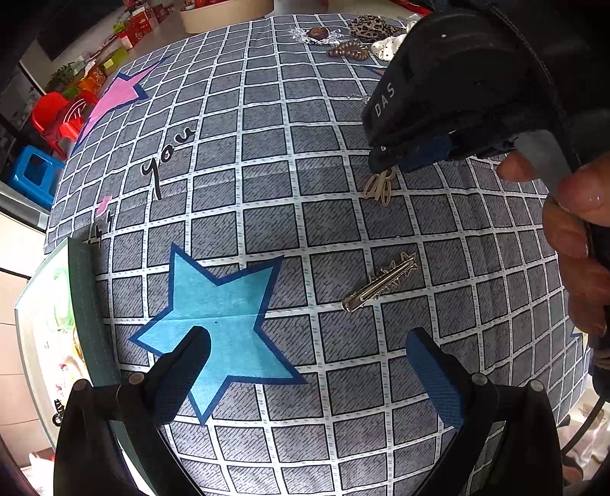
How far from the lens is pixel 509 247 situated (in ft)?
0.526

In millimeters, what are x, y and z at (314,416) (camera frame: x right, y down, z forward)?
(4, 103, 132)

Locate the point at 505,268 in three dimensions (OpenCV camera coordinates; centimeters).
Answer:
(17.6, 0.6, 15.5)

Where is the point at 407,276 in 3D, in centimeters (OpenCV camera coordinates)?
(6.9, 1.1, 15.4)

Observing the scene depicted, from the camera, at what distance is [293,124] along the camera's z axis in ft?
0.594

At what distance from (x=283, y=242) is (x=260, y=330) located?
0.198 ft

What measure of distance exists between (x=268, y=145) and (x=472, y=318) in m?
0.214

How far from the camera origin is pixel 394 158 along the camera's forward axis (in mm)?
126

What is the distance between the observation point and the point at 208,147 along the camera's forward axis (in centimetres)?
17.7

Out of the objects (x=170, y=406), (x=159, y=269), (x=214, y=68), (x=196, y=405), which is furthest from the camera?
(x=214, y=68)

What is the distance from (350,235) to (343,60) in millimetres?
240

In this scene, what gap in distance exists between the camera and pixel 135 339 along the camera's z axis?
14.0 cm

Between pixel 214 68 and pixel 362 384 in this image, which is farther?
pixel 214 68

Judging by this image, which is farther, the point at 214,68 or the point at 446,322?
the point at 214,68

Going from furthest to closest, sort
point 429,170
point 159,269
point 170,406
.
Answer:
point 429,170, point 159,269, point 170,406

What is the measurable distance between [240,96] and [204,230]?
0.492ft

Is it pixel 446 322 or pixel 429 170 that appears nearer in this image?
pixel 446 322

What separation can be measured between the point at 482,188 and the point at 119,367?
0.362 m

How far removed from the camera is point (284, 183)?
0.551 ft

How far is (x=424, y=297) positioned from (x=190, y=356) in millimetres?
148

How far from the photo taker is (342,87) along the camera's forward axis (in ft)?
0.644

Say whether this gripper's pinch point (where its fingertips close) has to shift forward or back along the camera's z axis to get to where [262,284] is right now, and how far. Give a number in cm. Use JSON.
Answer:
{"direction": "forward", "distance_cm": 2.1}

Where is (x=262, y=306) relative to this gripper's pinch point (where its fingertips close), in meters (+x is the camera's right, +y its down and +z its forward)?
(-0.029, -0.005, 0.018)

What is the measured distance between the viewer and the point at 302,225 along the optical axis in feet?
0.527

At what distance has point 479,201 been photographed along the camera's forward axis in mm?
168

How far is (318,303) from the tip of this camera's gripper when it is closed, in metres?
0.022

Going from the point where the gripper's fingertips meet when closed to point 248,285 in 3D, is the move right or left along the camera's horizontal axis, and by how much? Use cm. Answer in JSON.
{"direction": "left", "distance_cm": 3.9}
